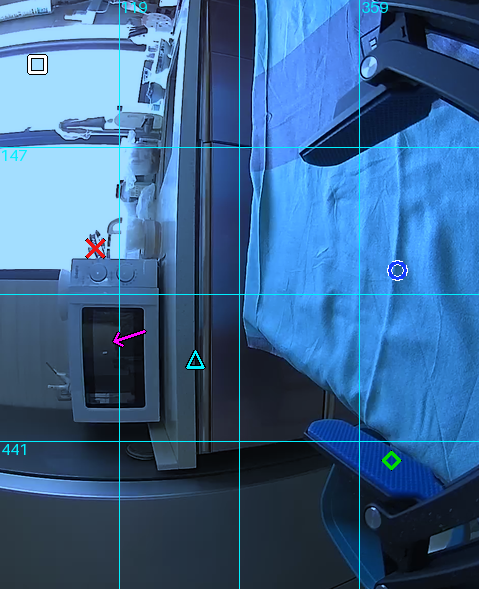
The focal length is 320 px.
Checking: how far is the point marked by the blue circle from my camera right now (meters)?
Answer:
It's 0.208 m away.
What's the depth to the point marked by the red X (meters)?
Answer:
About 1.065 m from the camera.
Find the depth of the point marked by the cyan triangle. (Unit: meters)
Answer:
Close to 0.638 m.
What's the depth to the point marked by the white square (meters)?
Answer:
Roughly 1.134 m from the viewpoint.
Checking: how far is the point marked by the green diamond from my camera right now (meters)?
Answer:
I'd estimate 0.077 m.
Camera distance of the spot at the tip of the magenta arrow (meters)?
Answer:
I'd estimate 0.768 m.
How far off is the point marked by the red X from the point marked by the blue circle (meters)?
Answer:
That's roughly 1.082 m.
